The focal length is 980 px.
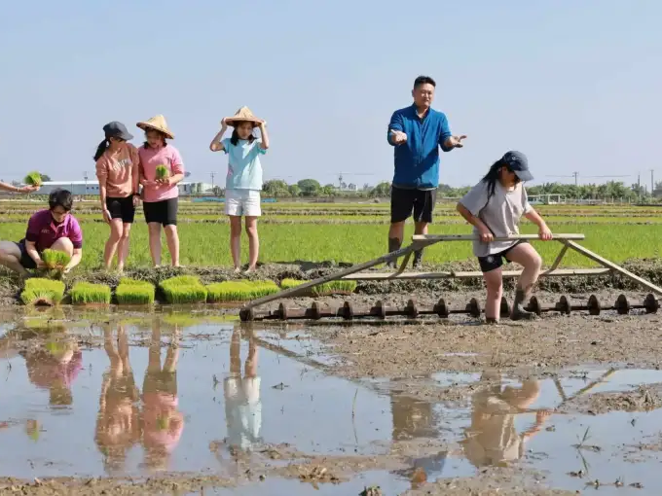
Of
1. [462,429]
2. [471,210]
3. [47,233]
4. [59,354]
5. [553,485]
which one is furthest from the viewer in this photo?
[47,233]

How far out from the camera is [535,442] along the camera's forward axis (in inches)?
159

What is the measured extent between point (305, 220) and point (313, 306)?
23.1 m

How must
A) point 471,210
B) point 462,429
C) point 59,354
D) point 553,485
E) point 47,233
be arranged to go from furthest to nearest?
point 47,233 → point 471,210 → point 59,354 → point 462,429 → point 553,485

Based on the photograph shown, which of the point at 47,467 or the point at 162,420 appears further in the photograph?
the point at 162,420

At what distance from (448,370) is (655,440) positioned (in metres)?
1.69

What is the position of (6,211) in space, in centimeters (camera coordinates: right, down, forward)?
(-1103, -124, 3326)

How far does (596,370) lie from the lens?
5654mm

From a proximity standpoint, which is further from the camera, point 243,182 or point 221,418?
point 243,182

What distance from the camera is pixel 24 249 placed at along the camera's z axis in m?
9.47

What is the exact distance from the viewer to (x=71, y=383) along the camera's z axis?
17.1 feet

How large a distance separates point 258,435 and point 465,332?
3239 mm

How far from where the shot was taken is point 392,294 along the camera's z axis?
9.53 m

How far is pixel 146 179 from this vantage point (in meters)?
9.95

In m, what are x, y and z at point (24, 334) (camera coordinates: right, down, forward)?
(-2.19, 0.61, 6.99)

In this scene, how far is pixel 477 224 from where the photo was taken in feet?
24.7

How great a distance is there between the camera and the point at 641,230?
2330cm

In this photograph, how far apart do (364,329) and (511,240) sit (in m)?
1.35

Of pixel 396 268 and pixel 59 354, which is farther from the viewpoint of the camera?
pixel 396 268

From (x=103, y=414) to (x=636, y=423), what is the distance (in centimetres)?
241

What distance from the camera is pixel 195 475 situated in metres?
3.55

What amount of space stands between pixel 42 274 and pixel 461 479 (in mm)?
6579

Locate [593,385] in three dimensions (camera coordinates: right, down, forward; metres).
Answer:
(1.40, 0.74, 5.22)
